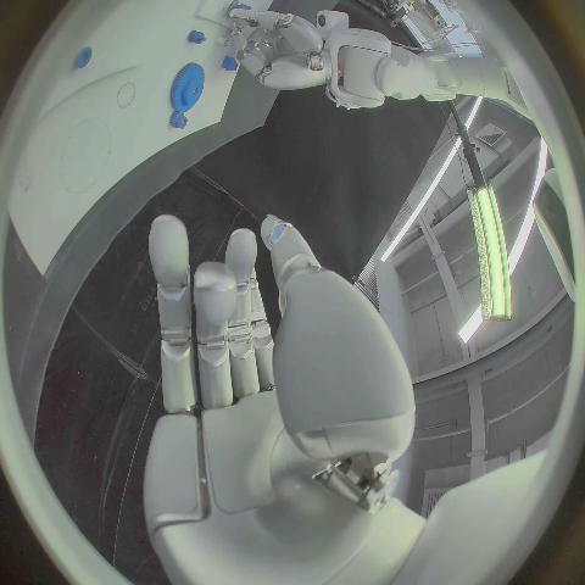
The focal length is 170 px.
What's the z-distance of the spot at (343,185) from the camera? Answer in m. 0.958 metres
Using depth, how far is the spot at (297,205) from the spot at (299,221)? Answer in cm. 8.7 centimetres
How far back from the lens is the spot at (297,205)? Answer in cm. 98.1 centimetres
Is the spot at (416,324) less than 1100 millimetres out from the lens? no
